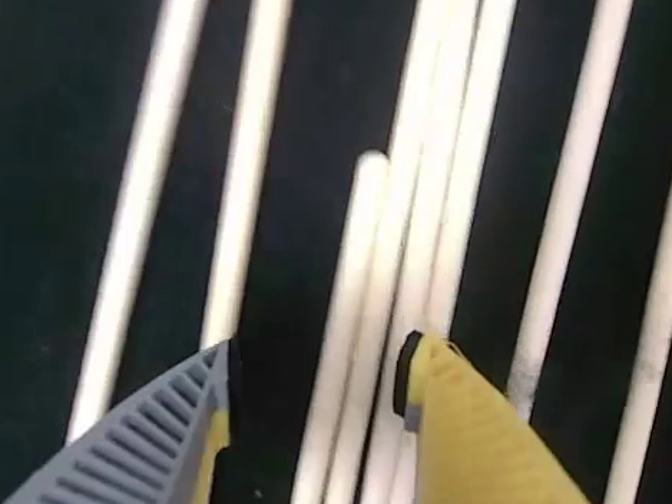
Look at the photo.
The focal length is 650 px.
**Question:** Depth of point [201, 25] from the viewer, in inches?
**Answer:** 4.7 in or so.

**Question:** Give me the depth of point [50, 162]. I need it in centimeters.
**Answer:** Roughly 12.0 cm from the viewpoint.

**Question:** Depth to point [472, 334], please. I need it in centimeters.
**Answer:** Close to 14.0 cm.

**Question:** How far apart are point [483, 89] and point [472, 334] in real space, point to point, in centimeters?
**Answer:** About 5.0 cm apart.

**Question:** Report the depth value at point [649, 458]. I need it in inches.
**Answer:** I'd say 6.0 in.

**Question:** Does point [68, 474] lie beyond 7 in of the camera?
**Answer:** No.

